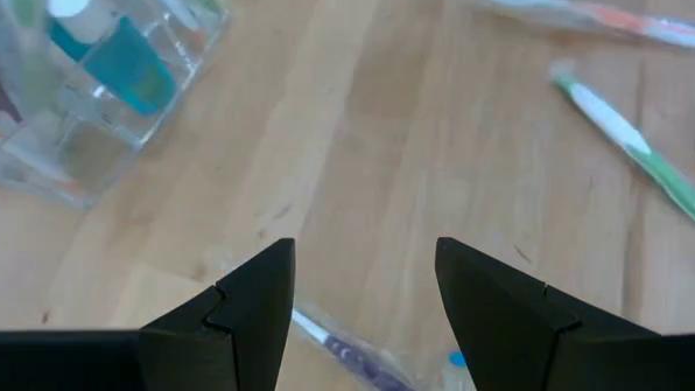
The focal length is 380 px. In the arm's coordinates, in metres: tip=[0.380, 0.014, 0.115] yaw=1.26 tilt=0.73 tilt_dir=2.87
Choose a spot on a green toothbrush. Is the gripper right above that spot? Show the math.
Green toothbrush: at (624, 134)
Spot straight below the gripper: (353, 293)
Gap right in the picture ≈ 0.171 m
Gap up in the picture ≈ 0.093 m
Picture right, in the arm's axes = (cos(yaw), sin(yaw)) = (cos(1.26), sin(1.26)) = (0.306, 0.952)
Picture up, in the arm's axes = (-sin(yaw), cos(yaw)) = (-0.952, 0.306)
Move = gap right · picture right + gap up · picture up = 0.171 · (0.306, 0.952) + 0.093 · (-0.952, 0.306) = (-0.036, 0.191) m
Goal = tip + move = (0.380, 0.014) + (-0.036, 0.191) = (0.344, 0.205) m
Distance to move = √((-0.036)² + 0.191²) = 0.194 m
Lined up (within 0.02 m)? 0.194 ≥ 0.02, so no
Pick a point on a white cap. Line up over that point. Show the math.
White cap: at (77, 6)
Spot straight below the gripper: (353, 293)
Gap right in the picture ≈ -0.135 m
Gap up in the picture ≈ 0.126 m
Picture right, in the arm's axes = (cos(yaw), sin(yaw)) = (cos(1.26), sin(1.26)) = (0.306, 0.952)
Picture up, in the arm's axes = (-sin(yaw), cos(yaw)) = (-0.952, 0.306)
Move = gap right · picture right + gap up · picture up = -0.135 · (0.306, 0.952) + 0.126 · (-0.952, 0.306) = (-0.161, -0.090) m
Goal = tip + move = (0.380, 0.014) + (-0.161, -0.090) = (0.219, -0.076) m
Distance to move = √((-0.161)² + (-0.090)²) = 0.184 m
Lined up before moving (within 0.02 m)? 0.184 ≥ 0.02, so no
